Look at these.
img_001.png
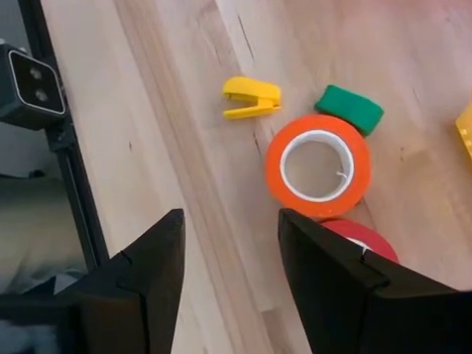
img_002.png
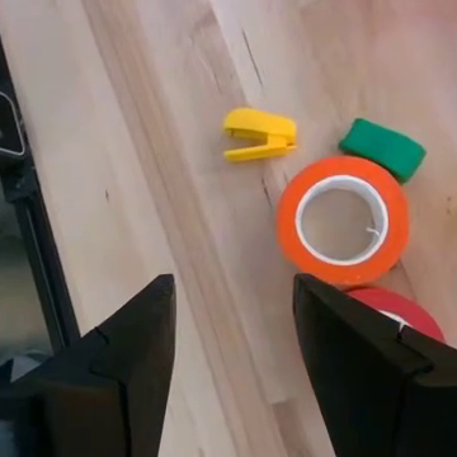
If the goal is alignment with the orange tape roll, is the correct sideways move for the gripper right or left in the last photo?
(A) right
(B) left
(A)
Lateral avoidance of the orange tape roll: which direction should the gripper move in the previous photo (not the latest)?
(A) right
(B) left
(B)
